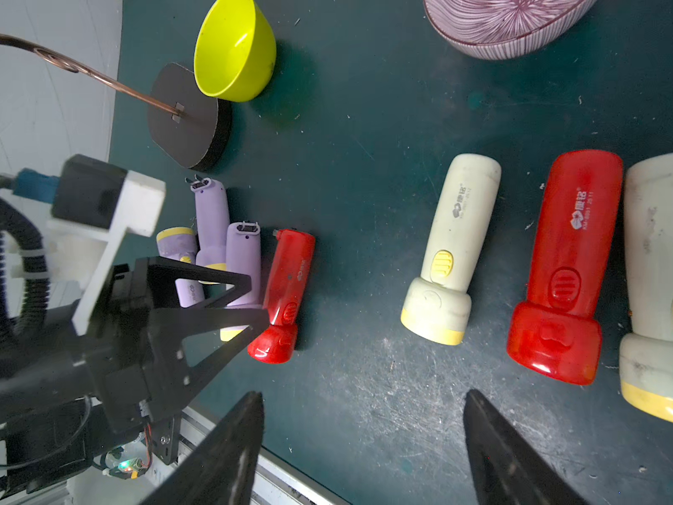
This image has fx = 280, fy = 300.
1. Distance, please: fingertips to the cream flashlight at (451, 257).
12.1 centimeters.
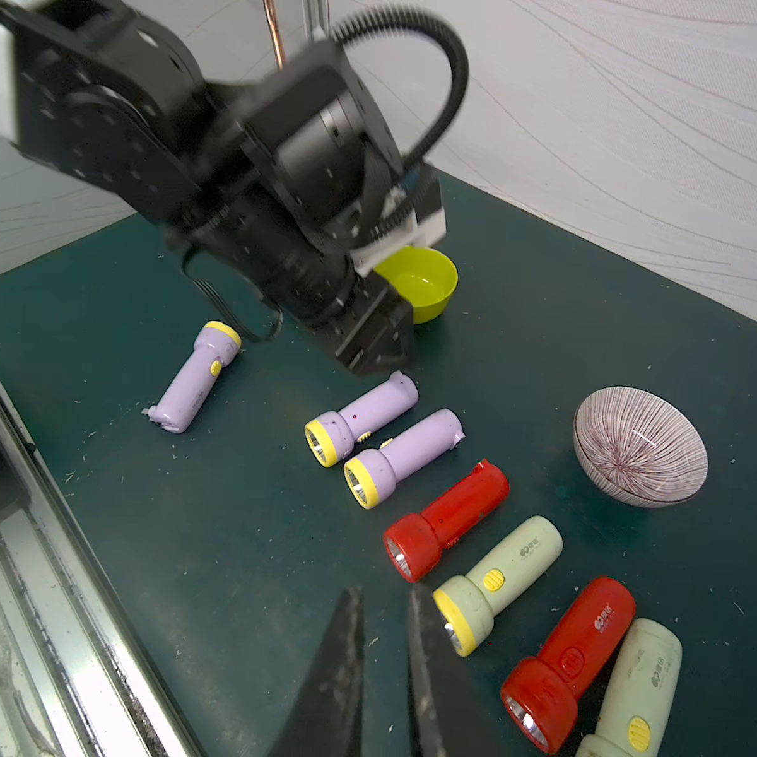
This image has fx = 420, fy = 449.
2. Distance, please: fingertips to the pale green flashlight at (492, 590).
26.7 centimeters.
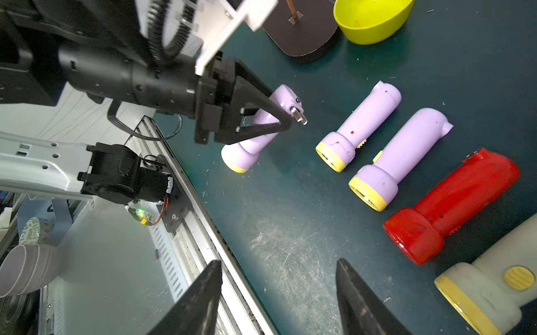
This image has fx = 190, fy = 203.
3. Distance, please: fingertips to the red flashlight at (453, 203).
19.0 centimeters.
